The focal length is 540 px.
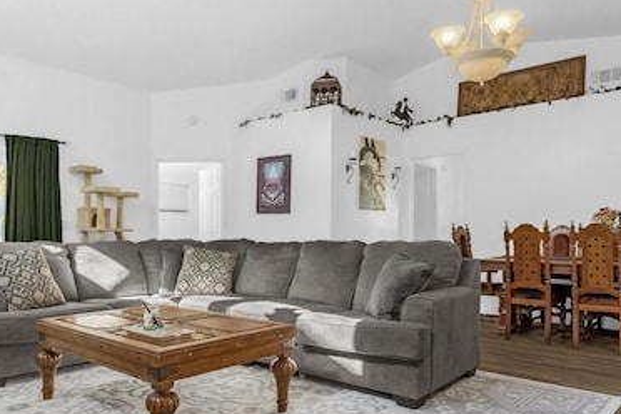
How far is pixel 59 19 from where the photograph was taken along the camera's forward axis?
480cm

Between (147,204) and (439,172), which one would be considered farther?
(439,172)

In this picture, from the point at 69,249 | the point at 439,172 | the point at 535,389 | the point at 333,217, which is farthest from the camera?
the point at 439,172

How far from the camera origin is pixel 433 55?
6.80 m

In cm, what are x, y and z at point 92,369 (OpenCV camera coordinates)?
(-153, 115, 366)

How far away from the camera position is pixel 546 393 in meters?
3.32

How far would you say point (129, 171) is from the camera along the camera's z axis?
21.7ft

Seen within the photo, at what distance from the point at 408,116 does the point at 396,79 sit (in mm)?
559

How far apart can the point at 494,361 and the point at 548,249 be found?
1.33 m

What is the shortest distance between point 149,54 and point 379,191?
3.19 metres

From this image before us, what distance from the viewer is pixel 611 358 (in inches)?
170

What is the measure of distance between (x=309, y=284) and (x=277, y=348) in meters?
1.37

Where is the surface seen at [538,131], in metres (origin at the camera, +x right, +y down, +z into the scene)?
(2.65, -0.88, 6.44)

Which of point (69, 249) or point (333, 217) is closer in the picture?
point (69, 249)

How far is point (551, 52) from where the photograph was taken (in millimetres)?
6463

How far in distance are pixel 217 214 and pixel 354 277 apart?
11.5 feet

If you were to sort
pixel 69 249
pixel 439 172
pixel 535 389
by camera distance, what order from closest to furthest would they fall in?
pixel 535 389
pixel 69 249
pixel 439 172

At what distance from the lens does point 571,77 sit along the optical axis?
630 centimetres

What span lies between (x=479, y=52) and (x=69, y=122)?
4.57 m

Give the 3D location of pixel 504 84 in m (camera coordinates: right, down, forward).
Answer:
(2.36, -1.48, 6.73)

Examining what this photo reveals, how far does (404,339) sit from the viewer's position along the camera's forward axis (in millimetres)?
3007

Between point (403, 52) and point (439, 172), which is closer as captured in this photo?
point (403, 52)

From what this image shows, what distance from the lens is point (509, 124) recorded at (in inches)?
261
